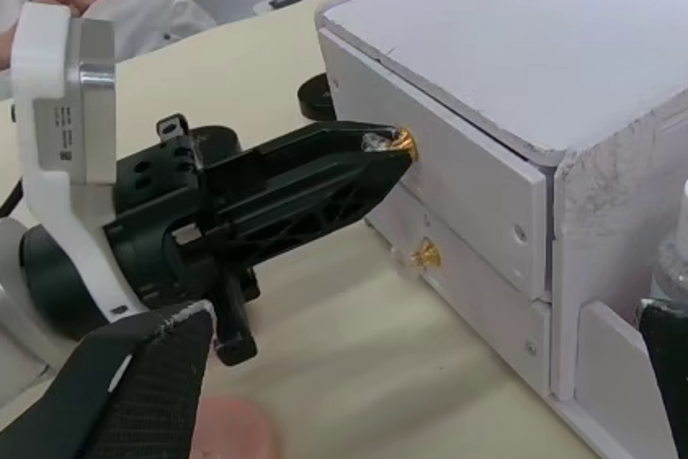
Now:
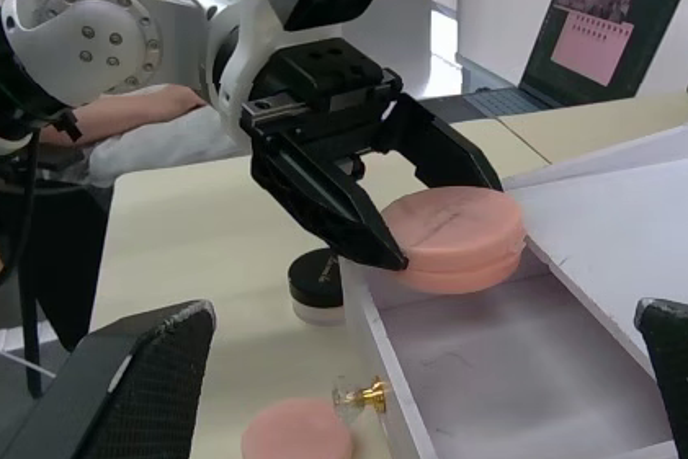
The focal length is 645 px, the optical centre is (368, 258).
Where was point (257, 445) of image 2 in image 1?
hidden
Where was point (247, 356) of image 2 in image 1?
hidden
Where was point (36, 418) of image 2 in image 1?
on the gripper
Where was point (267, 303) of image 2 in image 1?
hidden
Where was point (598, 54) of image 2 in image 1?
out of view
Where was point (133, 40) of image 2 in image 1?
moved
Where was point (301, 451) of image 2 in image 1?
hidden
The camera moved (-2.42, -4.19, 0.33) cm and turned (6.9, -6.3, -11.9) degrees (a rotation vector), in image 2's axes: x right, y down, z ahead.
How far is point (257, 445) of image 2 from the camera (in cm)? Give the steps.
Same point in image 1: hidden, so can't triangulate
Depth: about 31.5 cm
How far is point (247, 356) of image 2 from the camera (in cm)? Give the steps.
Same point in image 1: hidden, so can't triangulate
Depth: about 38.5 cm
